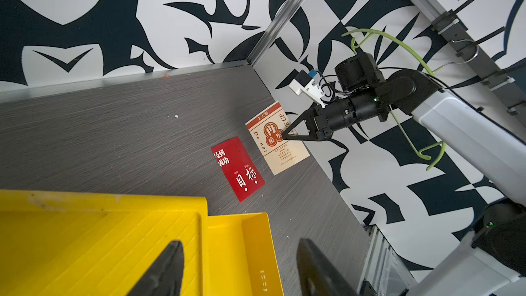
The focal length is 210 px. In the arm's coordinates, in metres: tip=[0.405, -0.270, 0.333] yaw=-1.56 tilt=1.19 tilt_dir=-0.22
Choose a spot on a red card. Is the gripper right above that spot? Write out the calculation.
Red card: pixel (237, 169)
Where the gripper would land: (132, 289)
Gap right in the picture: about 0.183 m
Gap up in the picture: about 0.241 m
Picture right, in the arm's axes = (cos(yaw), sin(yaw)) = (cos(-1.56), sin(-1.56)) = (0.011, -1.000)
Picture up, in the arm's axes = (-sin(yaw), cos(yaw)) = (1.000, 0.011)
Move = gap right * picture right + gap up * picture up = 0.183 * (0.011, -1.000) + 0.241 * (1.000, 0.011) = (0.243, -0.180) m
New position = tip + move = (0.405, -0.270) + (0.243, -0.180) = (0.648, -0.450) m
Length of the move = sqrt(0.243^2 + (-0.180)^2) = 0.302 m
Lined up (within 0.02 m)? 0.302 >= 0.02, so no
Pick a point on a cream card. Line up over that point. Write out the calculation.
Cream card: pixel (279, 147)
Where the gripper would land: (132, 289)
Gap right in the picture: about 0.234 m
Gap up in the picture: about 0.257 m
Picture right, in the arm's axes = (cos(yaw), sin(yaw)) = (cos(-1.56), sin(-1.56)) = (0.011, -1.000)
Picture up, in the arm's axes = (-sin(yaw), cos(yaw)) = (1.000, 0.011)
Move = gap right * picture right + gap up * picture up = 0.234 * (0.011, -1.000) + 0.257 * (1.000, 0.011) = (0.260, -0.231) m
New position = tip + move = (0.405, -0.270) + (0.260, -0.231) = (0.665, -0.501) m
Length of the move = sqrt(0.260^2 + (-0.231)^2) = 0.348 m
Lined up already (within 0.02 m)? 0.348 >= 0.02, so no
